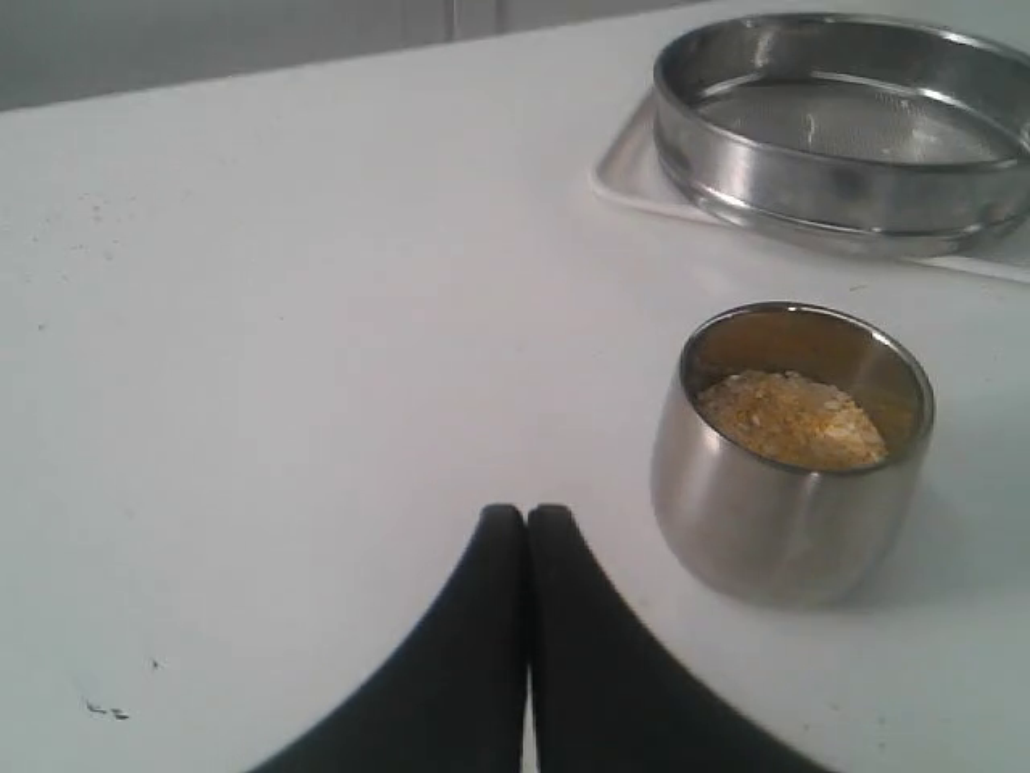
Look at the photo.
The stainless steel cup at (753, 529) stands 3.0 inches high.
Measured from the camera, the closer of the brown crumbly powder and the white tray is the brown crumbly powder.
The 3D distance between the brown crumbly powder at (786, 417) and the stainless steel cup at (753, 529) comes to 1.7 inches.
